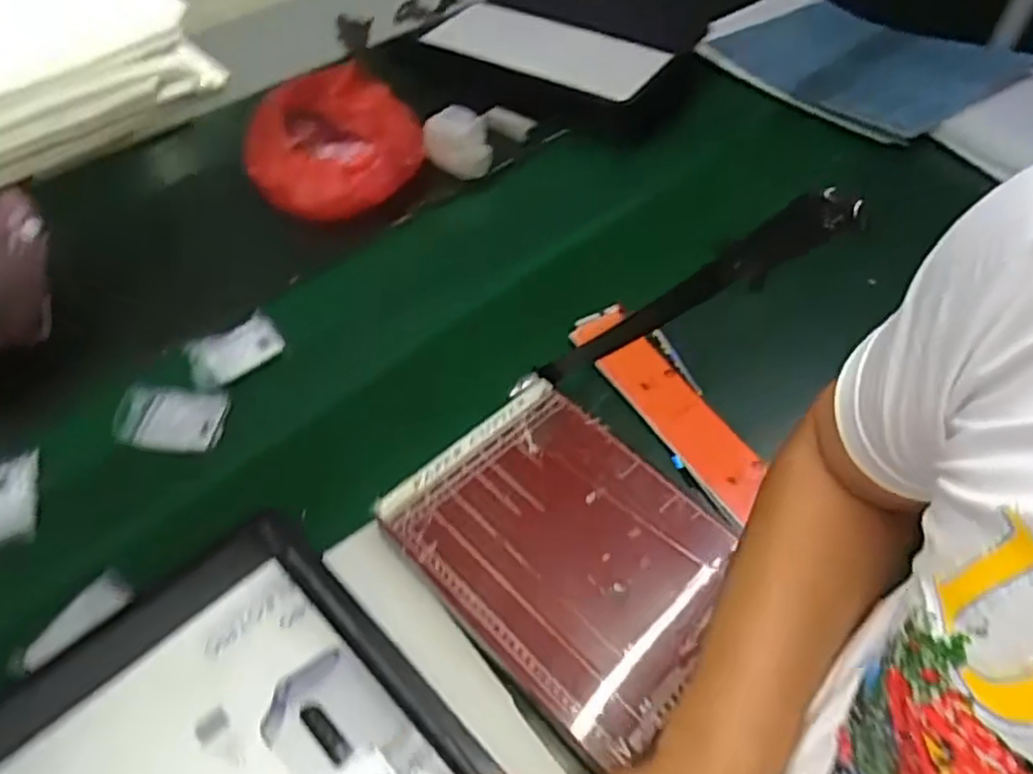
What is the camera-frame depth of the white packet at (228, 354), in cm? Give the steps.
Edges: (191, 379), (282, 335)
Real size across the view ~ 13.0 cm
Size in the image = sqrt((282 - 191)**2 + (379 - 335)**2) = 101 px
Focal length ~ 710 px
Distance from the camera = focal length * real size / size in the image = 710 * 13.0 / 101 = 91.4 cm
